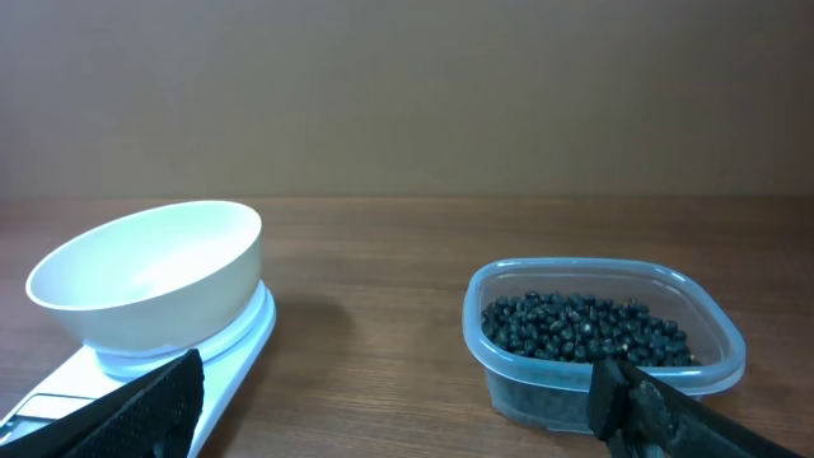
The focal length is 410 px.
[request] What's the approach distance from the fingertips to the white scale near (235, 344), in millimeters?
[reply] 189
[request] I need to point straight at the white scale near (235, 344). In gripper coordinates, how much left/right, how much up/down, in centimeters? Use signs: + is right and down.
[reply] [-13.5, 15.1]
